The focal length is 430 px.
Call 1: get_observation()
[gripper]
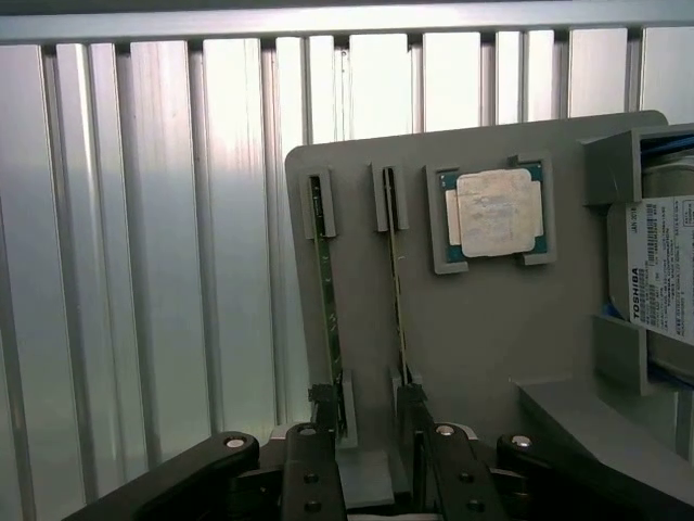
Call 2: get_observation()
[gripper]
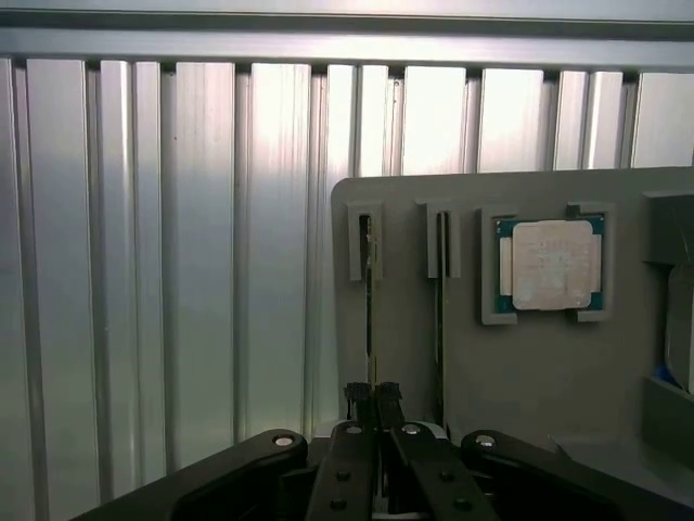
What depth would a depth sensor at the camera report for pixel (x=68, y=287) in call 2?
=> 23.5 cm
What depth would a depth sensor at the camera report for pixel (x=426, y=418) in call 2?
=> 22.6 cm
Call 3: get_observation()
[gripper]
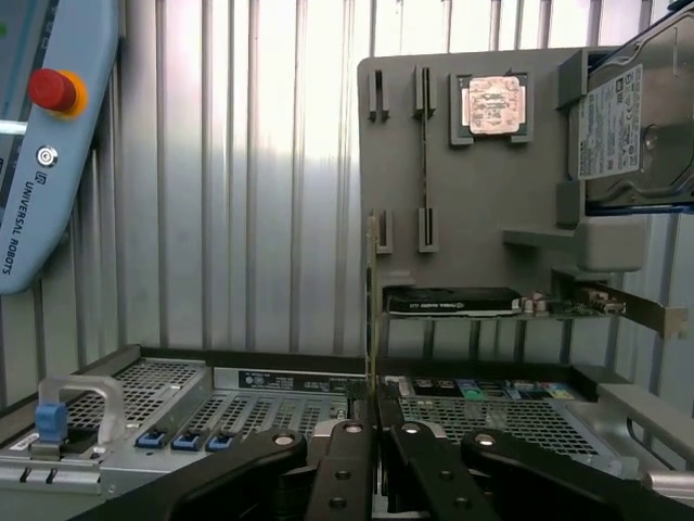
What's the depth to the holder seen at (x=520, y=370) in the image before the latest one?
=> 22.4 cm
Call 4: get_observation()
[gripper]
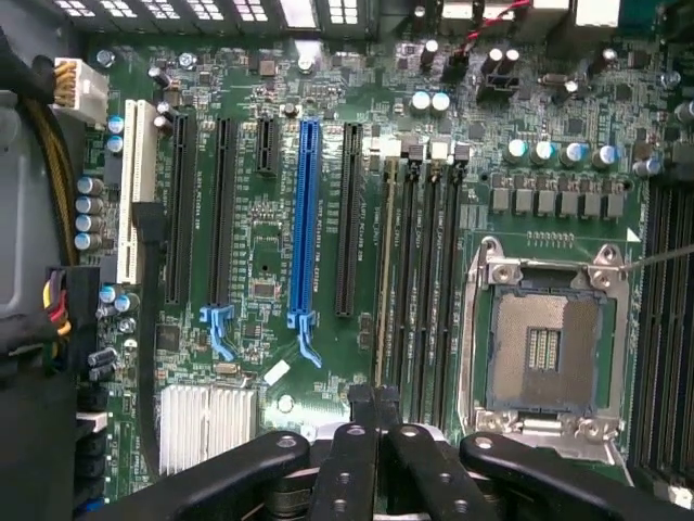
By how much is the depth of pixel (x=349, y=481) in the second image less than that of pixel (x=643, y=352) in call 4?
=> 11.4 cm
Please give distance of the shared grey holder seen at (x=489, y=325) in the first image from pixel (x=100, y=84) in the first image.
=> 25.4 cm
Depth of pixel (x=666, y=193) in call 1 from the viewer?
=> 18.1 cm
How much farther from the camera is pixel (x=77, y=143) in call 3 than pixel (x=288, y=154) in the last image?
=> 12.6 cm
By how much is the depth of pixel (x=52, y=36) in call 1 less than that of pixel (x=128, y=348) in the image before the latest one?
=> 13.3 cm
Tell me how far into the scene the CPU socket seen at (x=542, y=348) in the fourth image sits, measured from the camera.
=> 20.1 cm
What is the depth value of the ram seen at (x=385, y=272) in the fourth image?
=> 20.4 cm
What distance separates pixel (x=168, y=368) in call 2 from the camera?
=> 23.9 cm
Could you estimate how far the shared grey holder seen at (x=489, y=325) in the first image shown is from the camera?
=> 23.7 cm
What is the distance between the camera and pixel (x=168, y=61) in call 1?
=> 23.2 cm
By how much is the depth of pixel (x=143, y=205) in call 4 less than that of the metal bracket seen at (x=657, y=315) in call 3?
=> 6.0 cm
